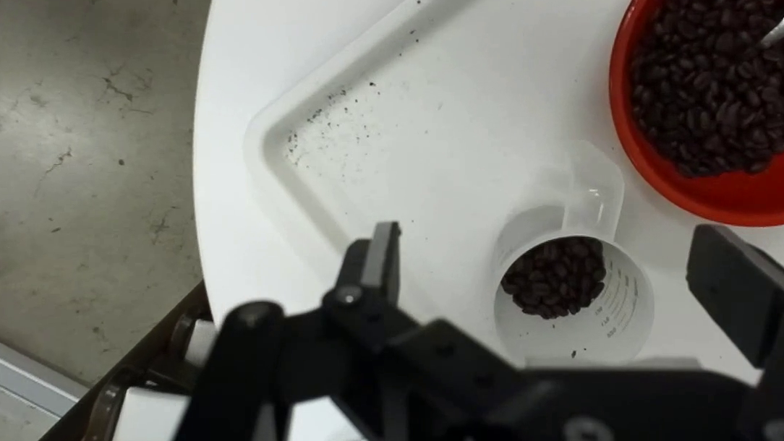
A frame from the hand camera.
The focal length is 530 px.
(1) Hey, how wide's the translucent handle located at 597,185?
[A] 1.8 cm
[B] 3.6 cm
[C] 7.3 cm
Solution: B
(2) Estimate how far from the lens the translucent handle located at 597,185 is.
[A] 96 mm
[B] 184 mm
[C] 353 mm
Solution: C
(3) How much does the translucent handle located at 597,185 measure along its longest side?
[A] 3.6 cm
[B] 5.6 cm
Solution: B
